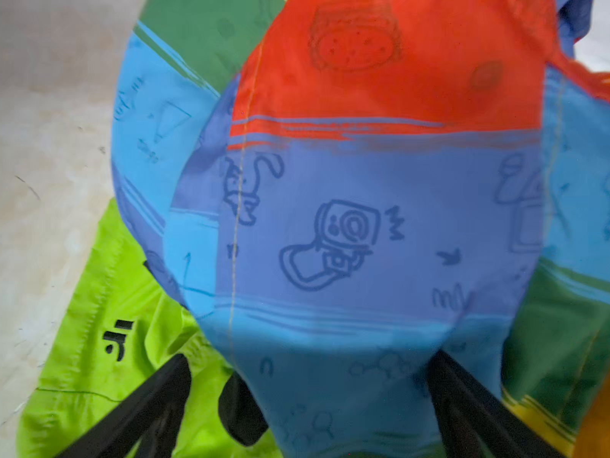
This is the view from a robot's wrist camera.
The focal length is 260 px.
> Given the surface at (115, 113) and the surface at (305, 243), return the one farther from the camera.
the surface at (115, 113)
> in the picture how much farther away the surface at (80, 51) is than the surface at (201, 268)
about 0.238 m
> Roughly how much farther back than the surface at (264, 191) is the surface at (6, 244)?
about 0.163 m
